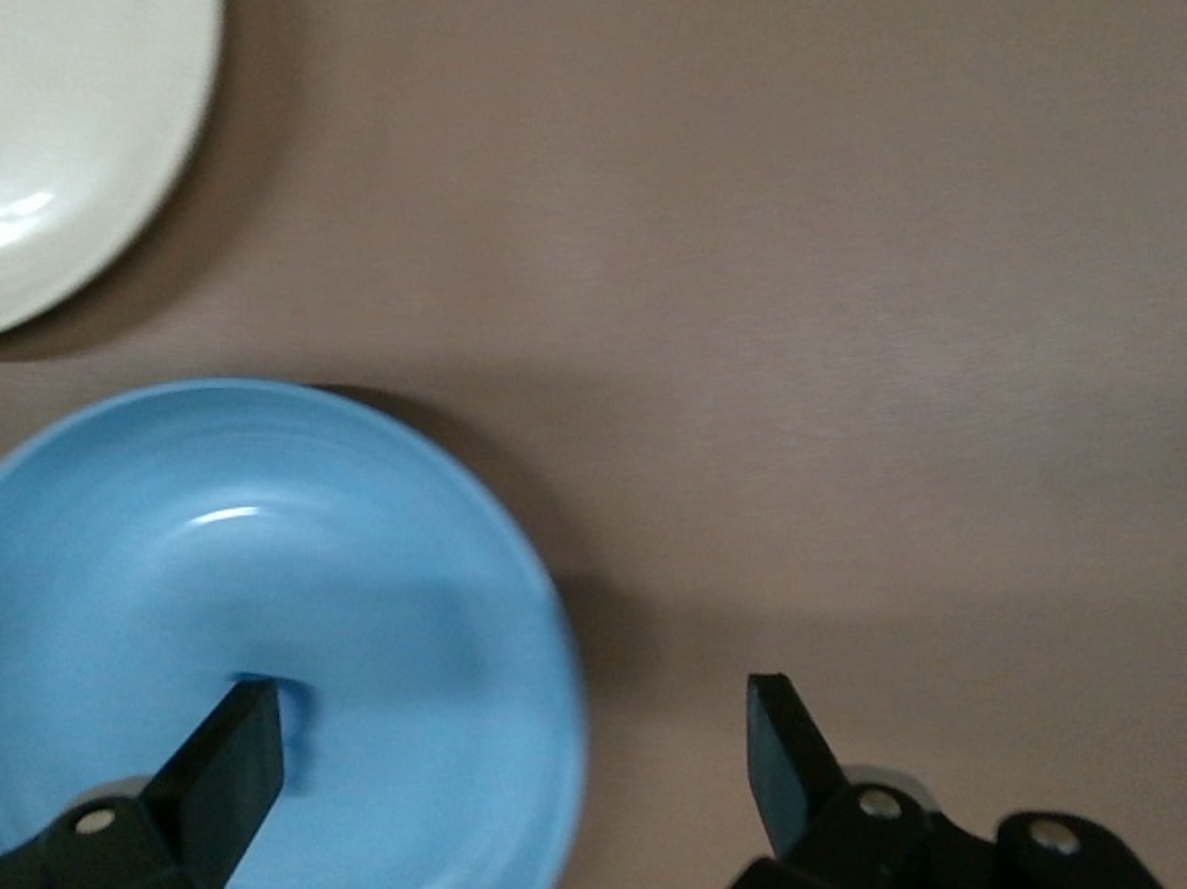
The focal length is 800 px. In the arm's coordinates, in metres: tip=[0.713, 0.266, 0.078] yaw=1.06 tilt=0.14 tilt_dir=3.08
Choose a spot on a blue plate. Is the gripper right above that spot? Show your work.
Blue plate: at (189, 538)
Where the gripper would land: (540, 610)
Error right in the image ≈ -0.109 m
Error up in the image ≈ 0.019 m
Image right, in the arm's axes = (cos(yaw), sin(yaw)) = (cos(1.06), sin(1.06)) = (0.489, 0.872)
Image up, in the arm's axes = (-sin(yaw), cos(yaw)) = (-0.872, 0.489)
Move = error right × image right + error up × image up = -0.109 × (0.489, 0.872) + 0.019 × (-0.872, 0.489) = (-0.070, -0.086) m
New position = tip + move = (0.713, 0.266) + (-0.070, -0.086) = (0.643, 0.180) m
Length of the move = √((-0.070)² + (-0.086)²) = 0.111 m
Lined up (within 0.02 m)? 0.111 ≥ 0.02, so no
